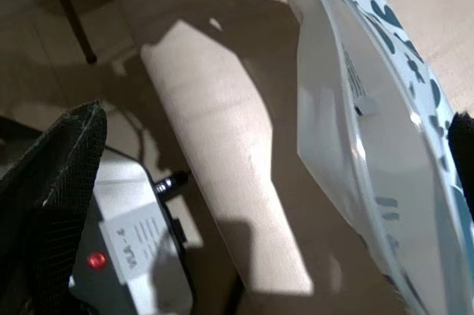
A grasp on the label at pixel (133, 232) requires a jaw opening of about 97 mm.
The z-distance from the camera to the label at pixel (133, 232) is 772 mm.
